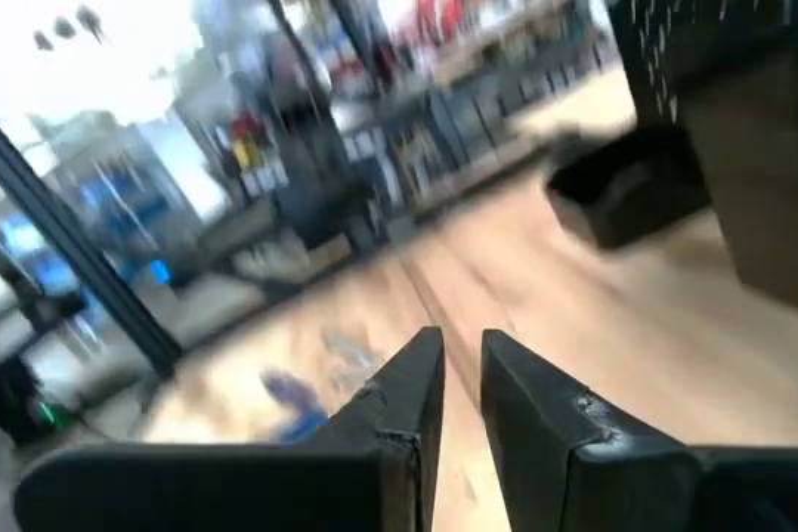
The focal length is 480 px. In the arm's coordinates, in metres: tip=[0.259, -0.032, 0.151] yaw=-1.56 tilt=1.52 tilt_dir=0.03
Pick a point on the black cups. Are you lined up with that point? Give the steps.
Black cups: pixel (625, 200)
Going straight down, the gripper lands: below the picture
Gap right in the picture ≈ 0.105 m
Gap up in the picture ≈ 0.226 m
Picture right, in the arm's axes = (cos(yaw), sin(yaw)) = (cos(-1.56), sin(-1.56)) = (0.011, -1.000)
Picture up, in the arm's axes = (-sin(yaw), cos(yaw)) = (1.000, 0.011)
Move = gap right × picture right + gap up × picture up = 0.105 × (0.011, -1.000) + 0.226 × (1.000, 0.011) = (0.227, -0.103) m
Target = tip + move = (0.259, -0.032) + (0.227, -0.103) = (0.486, -0.135) m
Distance to move = √(0.227² + (-0.103)²) = 0.249 m
Lined up (within 0.02 m)? 0.249 ≥ 0.02, so no
